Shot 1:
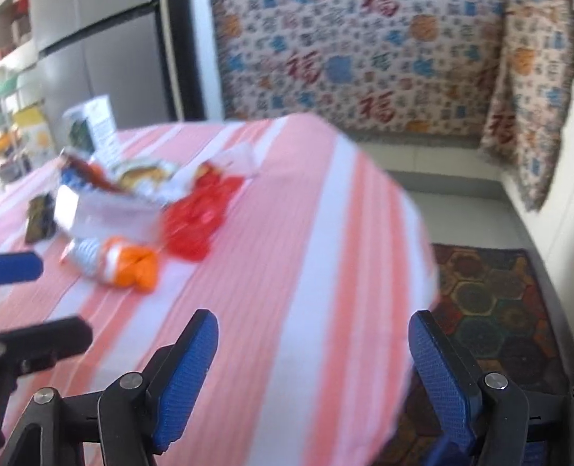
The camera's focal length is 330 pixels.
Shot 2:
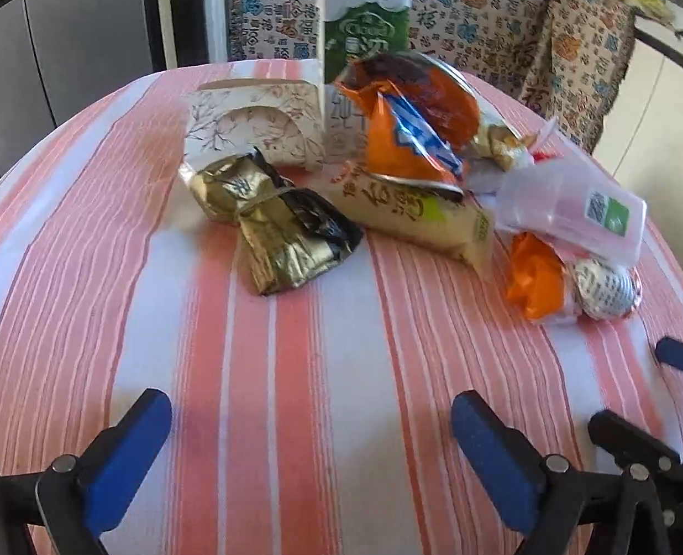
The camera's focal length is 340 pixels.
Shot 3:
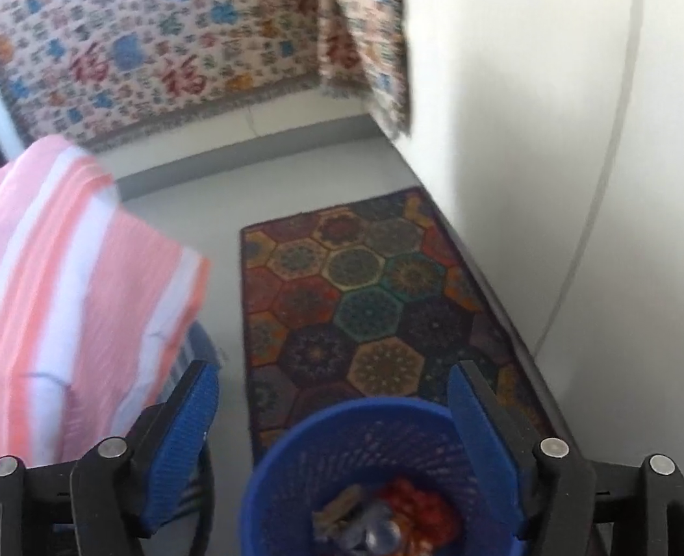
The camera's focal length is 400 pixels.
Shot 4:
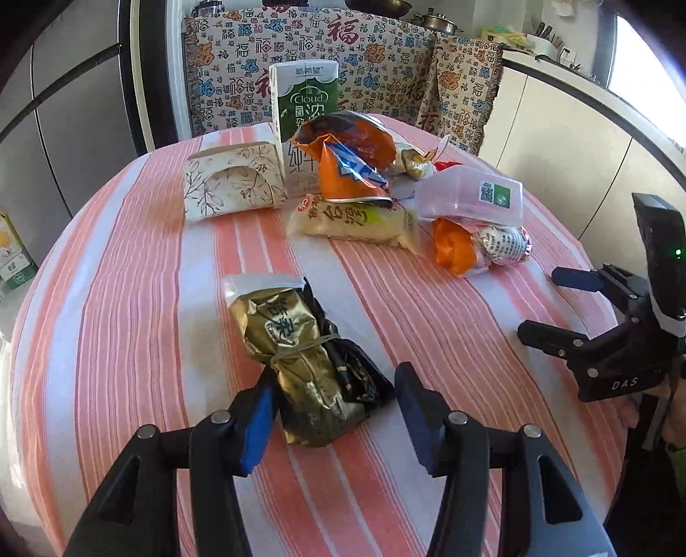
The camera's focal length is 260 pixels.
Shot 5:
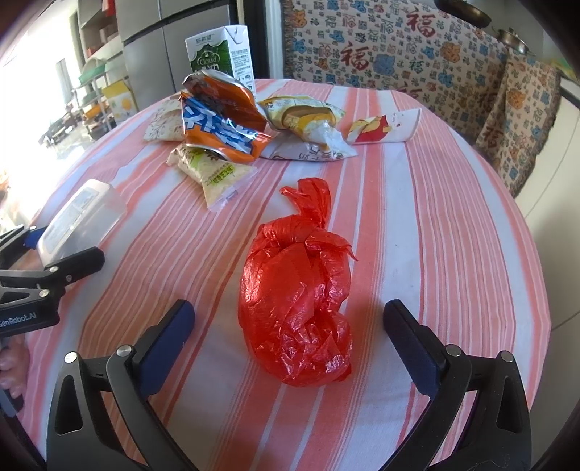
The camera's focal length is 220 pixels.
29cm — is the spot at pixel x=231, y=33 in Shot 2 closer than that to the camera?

No

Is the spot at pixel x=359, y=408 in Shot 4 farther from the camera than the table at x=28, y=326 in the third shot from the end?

No

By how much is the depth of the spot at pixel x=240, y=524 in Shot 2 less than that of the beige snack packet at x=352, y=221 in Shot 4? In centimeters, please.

9.2

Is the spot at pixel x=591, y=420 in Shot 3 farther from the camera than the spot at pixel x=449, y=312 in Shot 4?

Yes

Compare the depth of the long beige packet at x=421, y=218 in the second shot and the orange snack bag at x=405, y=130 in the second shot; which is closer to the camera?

orange snack bag

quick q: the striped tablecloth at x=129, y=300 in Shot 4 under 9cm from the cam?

No

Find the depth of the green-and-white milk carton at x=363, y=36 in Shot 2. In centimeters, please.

14.2

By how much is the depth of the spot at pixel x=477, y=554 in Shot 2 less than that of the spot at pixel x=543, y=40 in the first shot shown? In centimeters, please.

43.5

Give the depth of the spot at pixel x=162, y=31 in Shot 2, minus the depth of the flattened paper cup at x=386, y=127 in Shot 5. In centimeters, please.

43.1

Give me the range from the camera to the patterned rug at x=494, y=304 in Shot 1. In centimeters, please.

70.8

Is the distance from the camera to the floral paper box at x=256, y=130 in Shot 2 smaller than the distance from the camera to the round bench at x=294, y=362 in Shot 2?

No

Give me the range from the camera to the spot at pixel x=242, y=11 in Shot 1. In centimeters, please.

86.0

